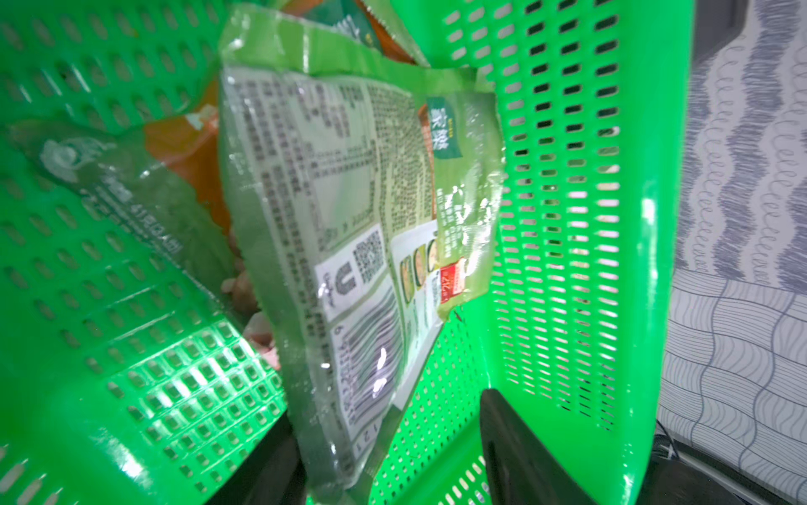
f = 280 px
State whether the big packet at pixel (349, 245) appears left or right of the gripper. Confirmed: left.
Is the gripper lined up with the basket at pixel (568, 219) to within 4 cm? No.
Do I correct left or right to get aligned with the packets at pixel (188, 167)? Left.
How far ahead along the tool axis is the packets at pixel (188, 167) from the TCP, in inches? Around 1.0 in forward.
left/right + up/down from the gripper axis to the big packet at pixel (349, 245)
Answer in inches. It's 0.5 in left and 2.1 in up in the gripper's frame.
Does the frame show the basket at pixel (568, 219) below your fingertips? No.
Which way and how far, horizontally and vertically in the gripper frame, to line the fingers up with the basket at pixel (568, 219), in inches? To center the basket at pixel (568, 219) on the tool axis, the gripper moves 3.4 in right and 1.4 in up.
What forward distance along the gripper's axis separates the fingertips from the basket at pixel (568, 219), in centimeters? 7.0 cm or so.
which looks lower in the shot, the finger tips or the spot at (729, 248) In the shot, the finger tips appear lower than the spot at (729, 248).
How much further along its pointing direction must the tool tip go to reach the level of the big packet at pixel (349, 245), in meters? 0.006 m forward.
